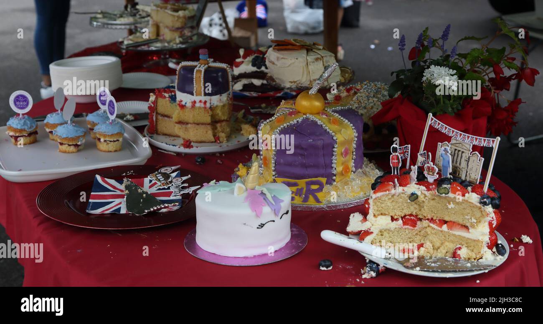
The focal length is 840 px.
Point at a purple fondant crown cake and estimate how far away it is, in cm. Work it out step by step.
Pixel: (310, 149)
Edges: (262, 162), (361, 134)
Apparent size = √((361 - 262)² + (162 - 134)²) = 103 px
True size ≈ 19.6 cm
Distance from the camera = focal length · true size / apparent size = 840 · 19.6 / 103 = 159.8 cm
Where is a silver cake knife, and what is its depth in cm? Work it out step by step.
Pixel: (407, 262)
Edges: (320, 236), (493, 267)
Apparent size = √((493 - 320)² + (267 - 236)²) = 176 px
True size ≈ 28.5 cm
Distance from the camera = focal length · true size / apparent size = 840 · 28.5 / 176 = 136.0 cm
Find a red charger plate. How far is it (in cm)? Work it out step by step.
Pixel: (75, 209)
Edges: (36, 201), (194, 199)
Apparent size = √((194 - 36)² + (201 - 199)²) = 158 px
True size ≈ 29.1 cm
Distance from the camera = focal length · true size / apparent size = 840 · 29.1 / 158 = 154.7 cm
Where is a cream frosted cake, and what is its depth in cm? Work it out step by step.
Pixel: (430, 217)
Edges: (352, 213), (500, 222)
Apparent size = √((500 - 352)² + (222 - 213)²) = 148 px
True size ≈ 24.6 cm
Distance from the camera = focal length · true size / apparent size = 840 · 24.6 / 148 = 139.6 cm
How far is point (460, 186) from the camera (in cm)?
137.8
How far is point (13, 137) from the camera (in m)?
1.862
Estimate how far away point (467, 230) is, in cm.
138.3
